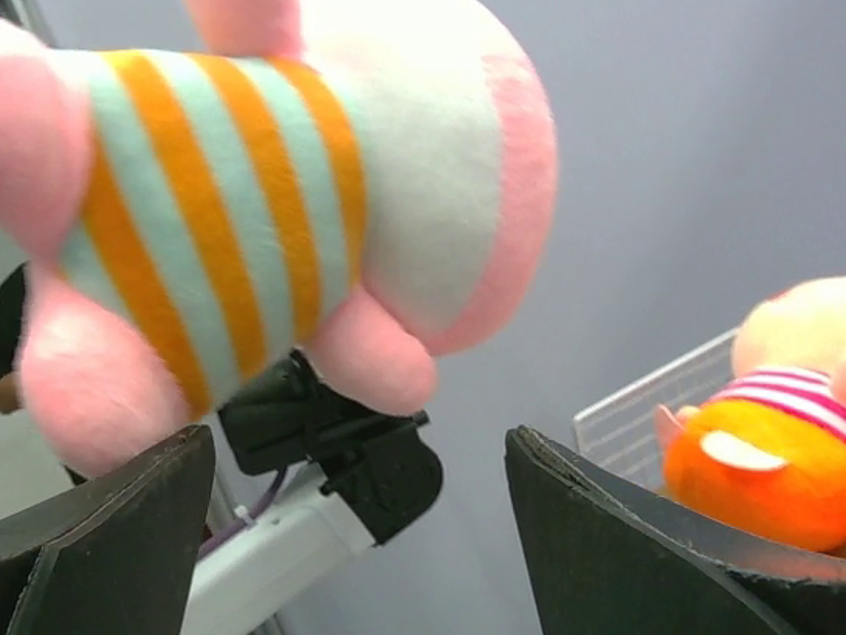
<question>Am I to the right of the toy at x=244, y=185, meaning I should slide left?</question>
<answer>yes</answer>
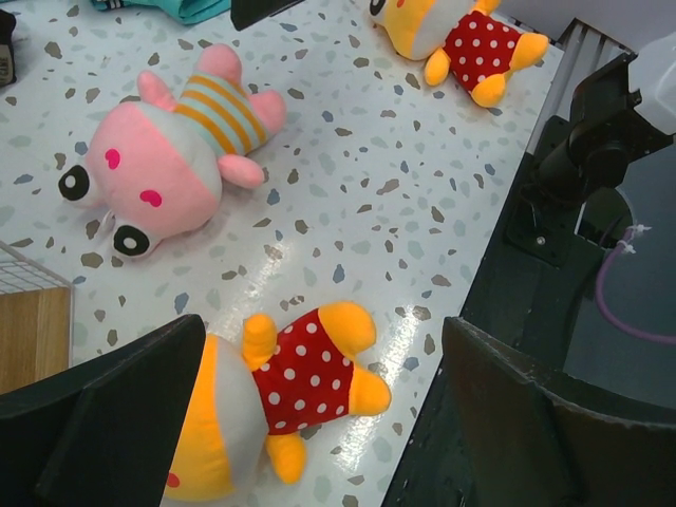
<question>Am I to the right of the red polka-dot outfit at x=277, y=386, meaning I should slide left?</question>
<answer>yes</answer>
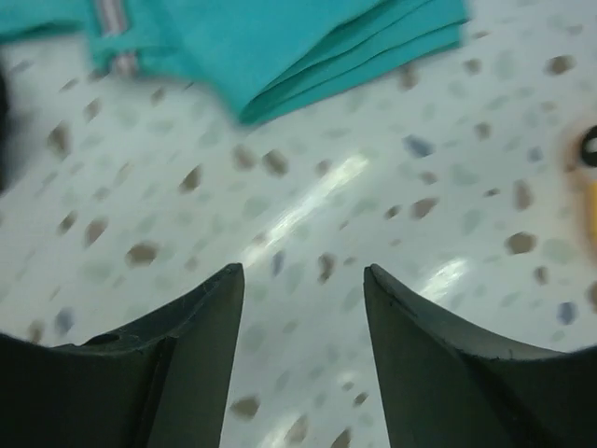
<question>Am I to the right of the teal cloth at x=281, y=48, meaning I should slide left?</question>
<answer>yes</answer>
